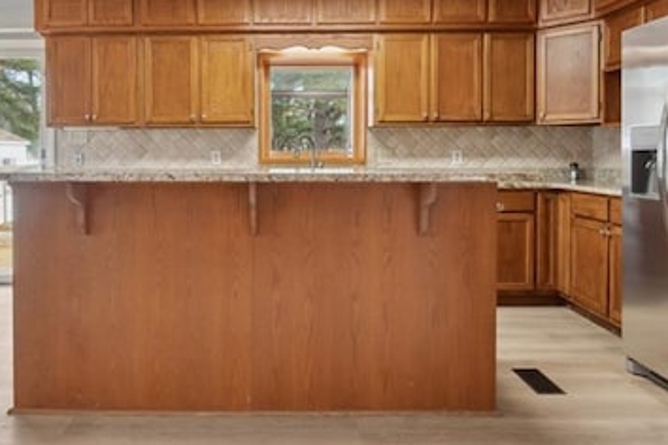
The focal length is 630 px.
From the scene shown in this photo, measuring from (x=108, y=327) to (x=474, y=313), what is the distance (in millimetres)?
1674

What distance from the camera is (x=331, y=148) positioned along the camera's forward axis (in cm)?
535

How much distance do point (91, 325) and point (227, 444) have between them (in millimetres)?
825

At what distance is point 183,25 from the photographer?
4.77 m

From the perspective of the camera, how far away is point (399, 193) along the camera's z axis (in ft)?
9.56

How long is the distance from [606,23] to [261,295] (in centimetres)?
335

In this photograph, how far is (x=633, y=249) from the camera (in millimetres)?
3448

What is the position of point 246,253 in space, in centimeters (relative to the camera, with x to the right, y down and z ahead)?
(-41, 14, 288)

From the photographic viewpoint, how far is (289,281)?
291 cm

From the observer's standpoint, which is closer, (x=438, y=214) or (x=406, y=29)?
(x=438, y=214)

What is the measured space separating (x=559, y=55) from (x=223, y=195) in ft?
10.6

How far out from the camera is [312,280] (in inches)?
115

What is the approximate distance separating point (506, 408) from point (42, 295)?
7.23 feet

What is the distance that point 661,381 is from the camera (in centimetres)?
344

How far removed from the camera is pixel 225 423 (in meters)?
2.83

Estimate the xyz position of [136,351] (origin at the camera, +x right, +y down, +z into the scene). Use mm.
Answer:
(-909, 586, 2883)

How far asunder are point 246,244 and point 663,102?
6.87 feet

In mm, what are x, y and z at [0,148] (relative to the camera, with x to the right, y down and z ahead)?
(-2981, -662, 5334)

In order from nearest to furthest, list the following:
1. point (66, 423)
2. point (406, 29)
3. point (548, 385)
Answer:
1. point (66, 423)
2. point (548, 385)
3. point (406, 29)

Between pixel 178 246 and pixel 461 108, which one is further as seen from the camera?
pixel 461 108

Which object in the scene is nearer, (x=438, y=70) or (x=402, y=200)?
(x=402, y=200)

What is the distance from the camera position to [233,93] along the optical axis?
492cm

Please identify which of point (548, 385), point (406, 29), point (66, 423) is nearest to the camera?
point (66, 423)
